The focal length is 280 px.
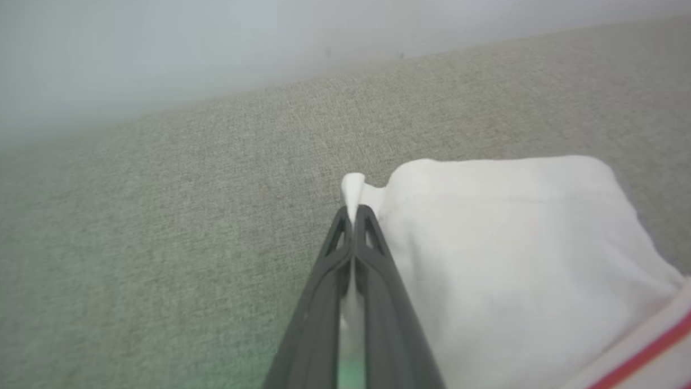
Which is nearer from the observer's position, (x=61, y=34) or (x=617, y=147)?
(x=617, y=147)

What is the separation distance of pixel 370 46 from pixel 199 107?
0.231 m

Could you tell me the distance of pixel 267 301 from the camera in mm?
87

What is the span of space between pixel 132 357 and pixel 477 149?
152mm

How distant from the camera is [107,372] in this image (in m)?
0.078

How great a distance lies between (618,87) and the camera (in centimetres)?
14.7

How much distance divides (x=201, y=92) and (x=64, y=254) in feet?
0.804

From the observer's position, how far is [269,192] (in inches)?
4.42

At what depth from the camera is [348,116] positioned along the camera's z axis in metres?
0.131

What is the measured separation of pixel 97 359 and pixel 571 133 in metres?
0.209

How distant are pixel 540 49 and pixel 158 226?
0.233 metres

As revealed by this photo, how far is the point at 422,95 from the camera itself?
0.457 ft

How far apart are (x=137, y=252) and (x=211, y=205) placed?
32 millimetres

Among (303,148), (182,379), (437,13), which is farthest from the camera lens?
(437,13)

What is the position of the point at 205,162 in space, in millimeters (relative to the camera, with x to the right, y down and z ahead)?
(-64, -15, 125)

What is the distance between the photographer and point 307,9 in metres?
0.265

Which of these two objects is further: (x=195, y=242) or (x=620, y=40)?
(x=620, y=40)

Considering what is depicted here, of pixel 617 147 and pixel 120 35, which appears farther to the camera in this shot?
pixel 120 35

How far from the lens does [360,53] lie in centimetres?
31.3

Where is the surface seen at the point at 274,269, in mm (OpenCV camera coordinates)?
(-25, 26, 93)

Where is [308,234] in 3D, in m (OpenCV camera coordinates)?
(-0.014, 0.015, 0.099)

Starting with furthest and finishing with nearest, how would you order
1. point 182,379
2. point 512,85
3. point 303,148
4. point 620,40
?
point 620,40, point 512,85, point 303,148, point 182,379

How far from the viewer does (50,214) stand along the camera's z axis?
11.0 cm
